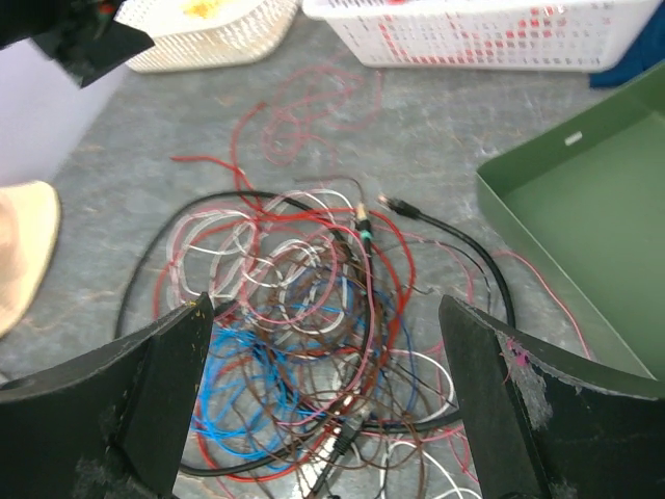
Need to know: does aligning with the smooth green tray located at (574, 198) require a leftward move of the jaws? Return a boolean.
False
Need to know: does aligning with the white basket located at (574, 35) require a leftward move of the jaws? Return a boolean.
False
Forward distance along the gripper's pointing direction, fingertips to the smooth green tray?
Roughly 18.2 centimeters
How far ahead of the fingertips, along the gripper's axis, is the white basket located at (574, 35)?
Roughly 28.8 centimeters
